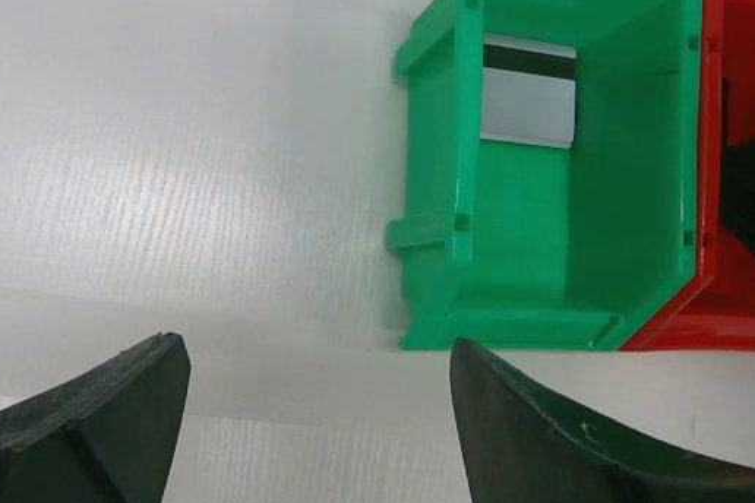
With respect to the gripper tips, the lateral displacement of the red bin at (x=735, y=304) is 23.5 cm right.
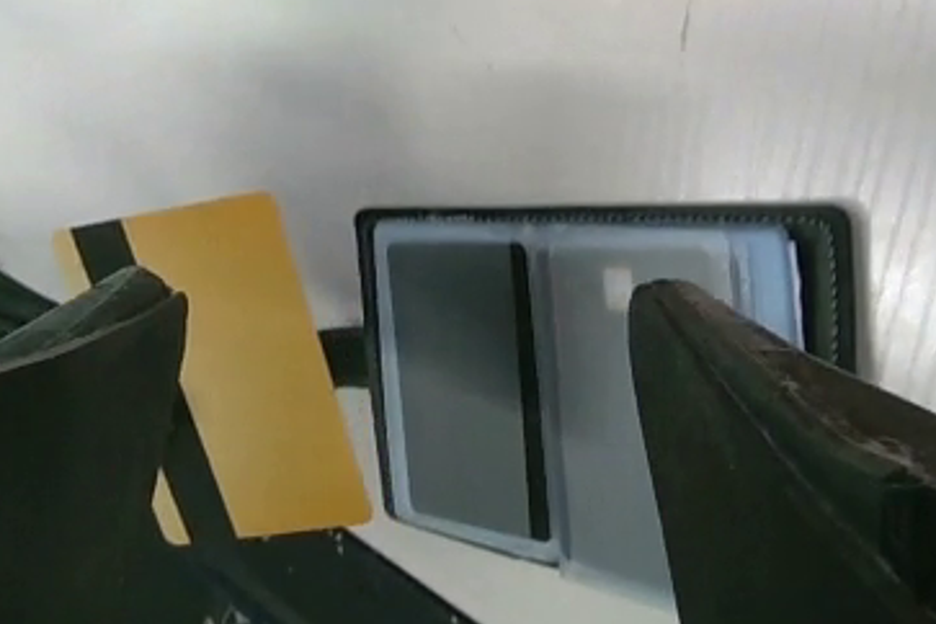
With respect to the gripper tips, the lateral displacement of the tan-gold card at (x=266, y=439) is 3.2 cm left.
